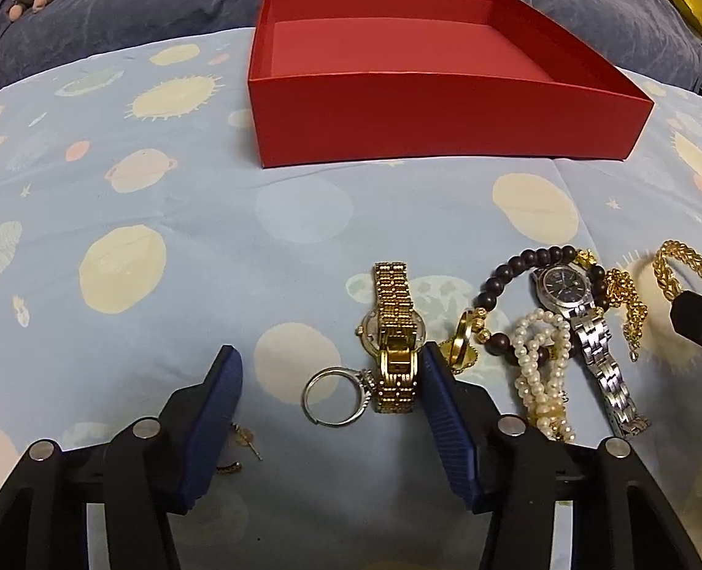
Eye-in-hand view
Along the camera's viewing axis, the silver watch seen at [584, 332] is 12.5 centimeters out.
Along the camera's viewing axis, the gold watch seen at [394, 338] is 12.2 centimeters out.
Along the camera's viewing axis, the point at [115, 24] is 56.8 centimeters out.
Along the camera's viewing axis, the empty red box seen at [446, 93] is 14.7 centimeters out.
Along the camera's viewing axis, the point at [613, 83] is 18.8 centimeters out.
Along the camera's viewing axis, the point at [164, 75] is 23.9 centimeters out.
